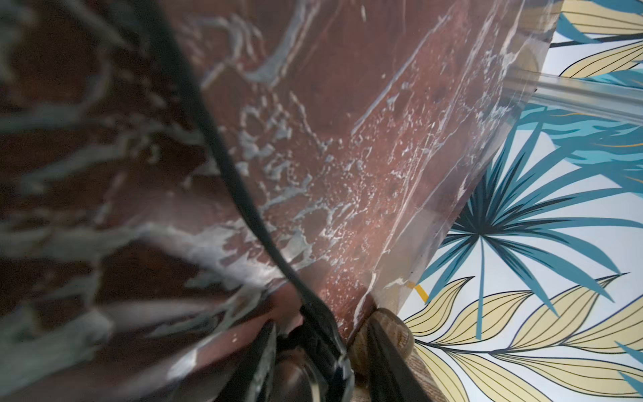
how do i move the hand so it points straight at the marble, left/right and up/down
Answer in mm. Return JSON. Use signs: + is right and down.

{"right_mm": 16, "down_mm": -81}

